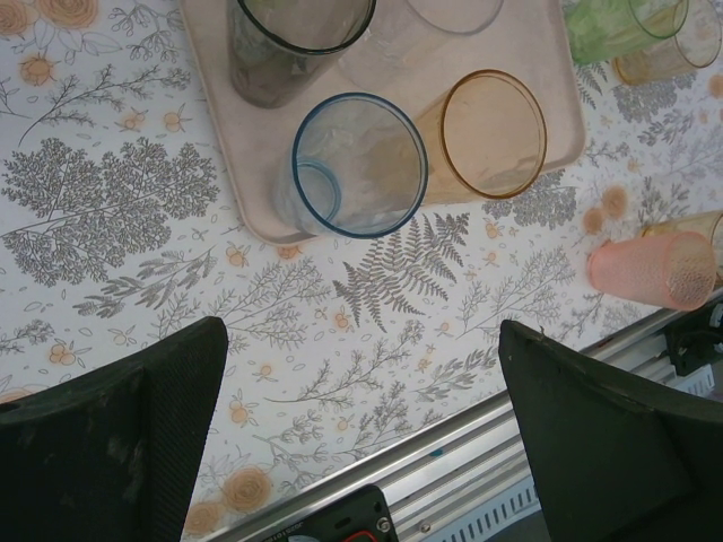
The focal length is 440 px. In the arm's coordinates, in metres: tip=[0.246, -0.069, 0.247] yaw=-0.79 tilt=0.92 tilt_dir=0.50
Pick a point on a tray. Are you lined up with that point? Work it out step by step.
Tray: at (525, 45)
Spot straight below the gripper: (265, 294)
Gap right in the image ≈ 0.268 m
Gap up in the image ≈ 0.257 m
Image right, in the arm's axes = (cos(yaw), sin(yaw)) = (cos(-0.79), sin(-0.79)) = (0.704, -0.710)
Image up, in the arm's axes = (-sin(yaw), cos(yaw)) = (0.710, 0.704)
Move = gap right · image right + gap up · image up = 0.268 · (0.704, -0.710) + 0.257 · (0.710, 0.704) = (0.371, -0.009) m
Goal = tip + move = (0.246, -0.069) + (0.371, -0.009) = (0.617, -0.078) m
Length of the move = √(0.371² + (-0.009)²) = 0.371 m
Lined up (within 0.02 m)? 0.371 ≥ 0.02, so no
